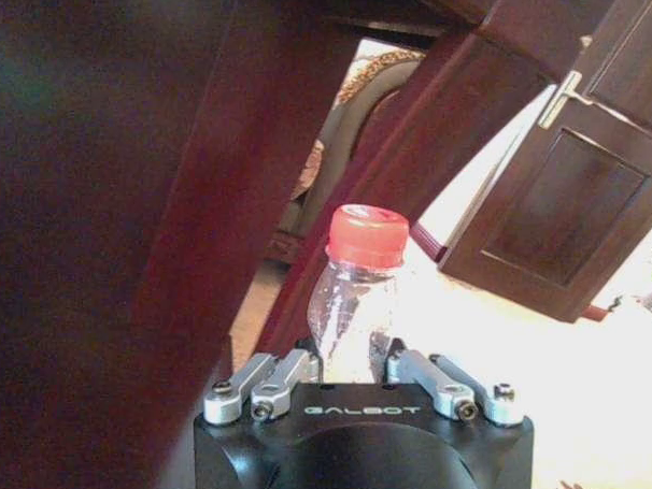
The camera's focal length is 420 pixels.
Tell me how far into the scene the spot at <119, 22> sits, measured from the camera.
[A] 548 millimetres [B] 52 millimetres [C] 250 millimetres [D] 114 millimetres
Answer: A
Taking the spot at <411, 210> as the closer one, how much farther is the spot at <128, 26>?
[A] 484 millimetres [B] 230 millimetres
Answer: B
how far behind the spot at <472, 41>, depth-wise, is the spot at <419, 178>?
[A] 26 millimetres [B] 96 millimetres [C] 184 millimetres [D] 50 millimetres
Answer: D
